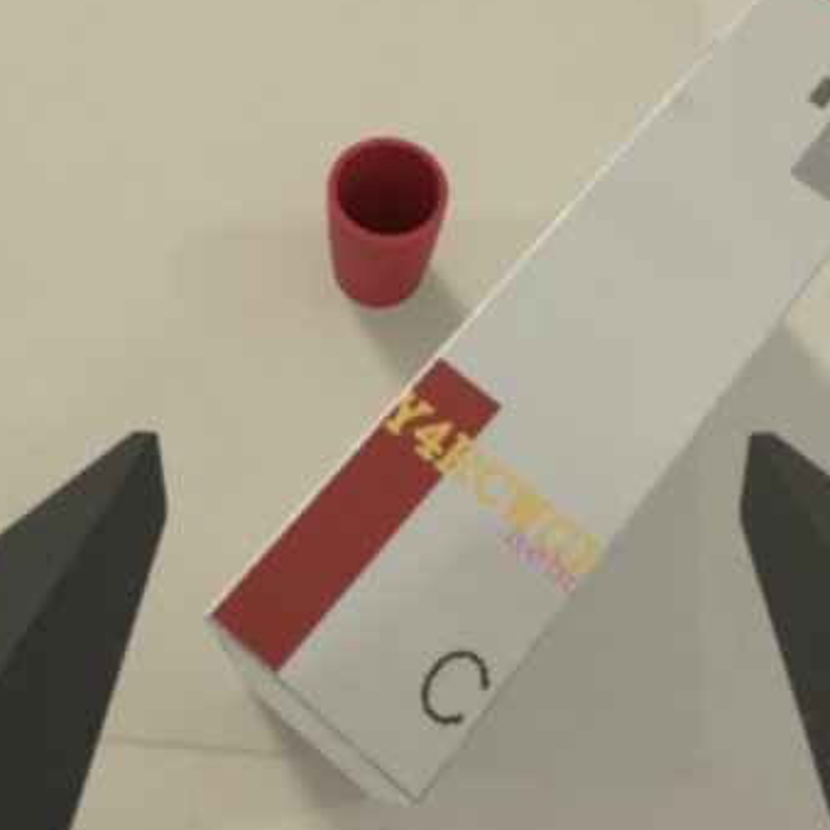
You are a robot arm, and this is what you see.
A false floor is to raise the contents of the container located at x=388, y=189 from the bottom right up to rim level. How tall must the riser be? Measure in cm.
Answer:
roughly 4cm
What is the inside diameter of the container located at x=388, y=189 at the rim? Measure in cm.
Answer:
roughly 3cm
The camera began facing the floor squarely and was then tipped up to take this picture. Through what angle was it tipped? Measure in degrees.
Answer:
roughly 19°
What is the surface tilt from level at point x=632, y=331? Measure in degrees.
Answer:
roughly 0°
